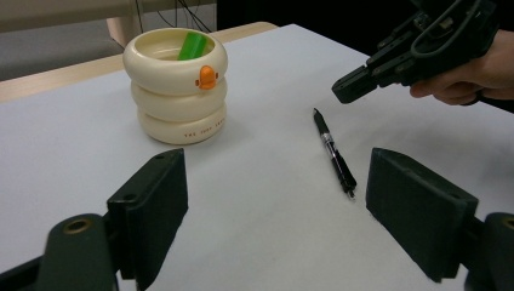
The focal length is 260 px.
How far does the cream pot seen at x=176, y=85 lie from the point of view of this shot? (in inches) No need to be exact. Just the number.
9

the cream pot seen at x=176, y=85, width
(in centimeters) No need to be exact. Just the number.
9

